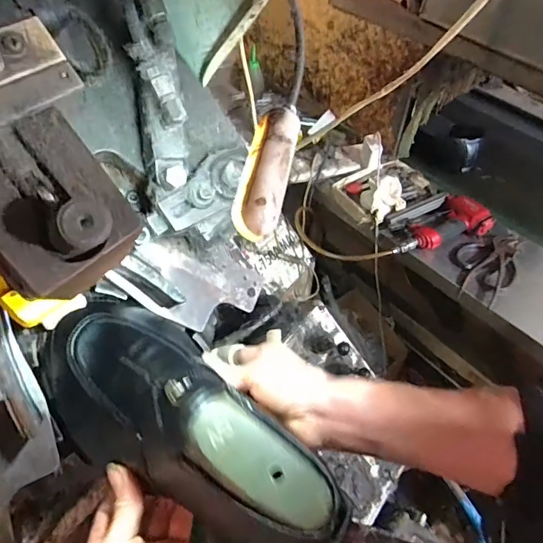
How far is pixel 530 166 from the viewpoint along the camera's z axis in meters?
1.12

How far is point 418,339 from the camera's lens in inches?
61.24

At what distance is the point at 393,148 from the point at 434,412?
0.86 meters

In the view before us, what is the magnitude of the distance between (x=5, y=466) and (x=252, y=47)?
1.15 meters

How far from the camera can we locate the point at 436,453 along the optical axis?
37.7 cm

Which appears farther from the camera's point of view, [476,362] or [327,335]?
[476,362]

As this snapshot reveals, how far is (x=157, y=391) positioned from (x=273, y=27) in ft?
3.57

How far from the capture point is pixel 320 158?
1.03 m

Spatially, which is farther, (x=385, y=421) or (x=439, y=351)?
(x=439, y=351)

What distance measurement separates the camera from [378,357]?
1389 mm

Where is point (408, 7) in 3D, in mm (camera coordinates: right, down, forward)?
(289, -556, 839)

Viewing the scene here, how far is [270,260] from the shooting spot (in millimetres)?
1111

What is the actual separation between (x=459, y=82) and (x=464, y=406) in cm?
101.6

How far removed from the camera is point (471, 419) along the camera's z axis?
1.242 ft

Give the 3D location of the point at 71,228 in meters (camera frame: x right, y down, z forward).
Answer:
(-0.065, -0.015, 0.147)

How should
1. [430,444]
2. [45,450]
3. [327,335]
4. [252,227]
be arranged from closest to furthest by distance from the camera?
[252,227] < [430,444] < [45,450] < [327,335]

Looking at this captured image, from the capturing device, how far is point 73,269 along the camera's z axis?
170mm

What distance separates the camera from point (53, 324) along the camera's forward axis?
1.428ft

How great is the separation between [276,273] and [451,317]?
29.01 inches

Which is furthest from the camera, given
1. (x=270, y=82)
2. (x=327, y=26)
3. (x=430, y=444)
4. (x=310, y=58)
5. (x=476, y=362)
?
(x=476, y=362)

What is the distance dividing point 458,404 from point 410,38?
2.601 feet

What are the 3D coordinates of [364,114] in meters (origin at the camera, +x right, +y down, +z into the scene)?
(0.246, -0.414, 1.089)

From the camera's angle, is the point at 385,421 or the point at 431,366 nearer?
the point at 385,421
